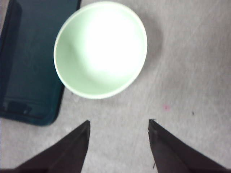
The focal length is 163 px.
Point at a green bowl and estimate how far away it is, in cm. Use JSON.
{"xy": [100, 50], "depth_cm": 28.8}
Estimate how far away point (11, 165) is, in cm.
28.8
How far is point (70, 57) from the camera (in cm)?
26.3
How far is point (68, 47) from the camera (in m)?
0.258
